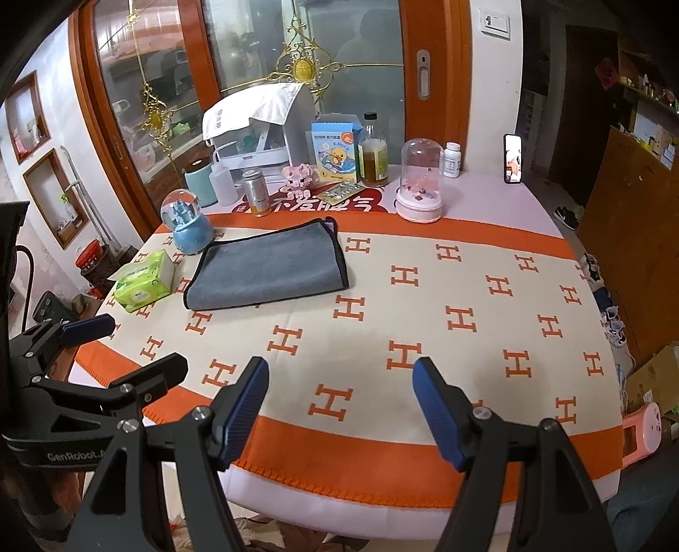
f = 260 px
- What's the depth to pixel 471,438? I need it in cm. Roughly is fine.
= 7
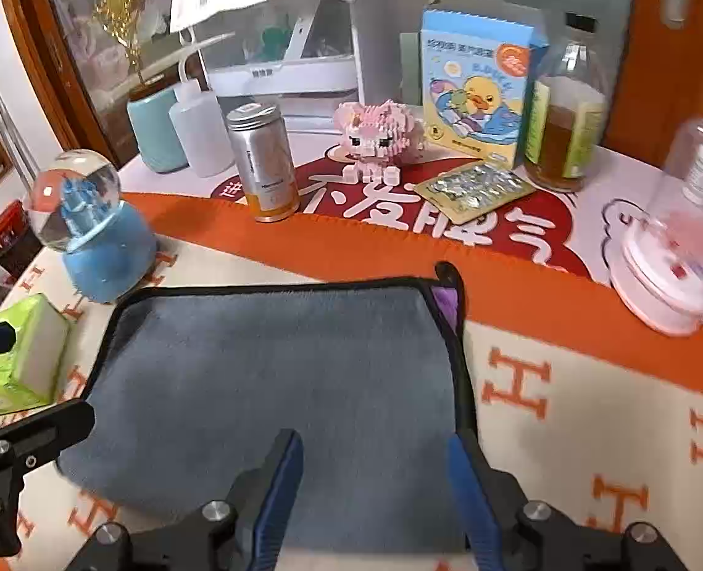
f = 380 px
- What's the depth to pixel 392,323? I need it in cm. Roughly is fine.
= 25
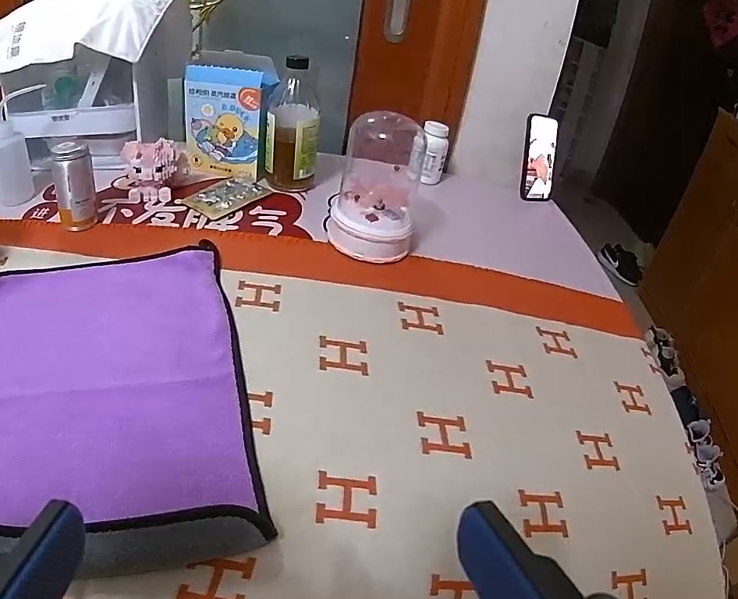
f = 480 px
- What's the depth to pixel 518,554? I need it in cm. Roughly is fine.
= 9
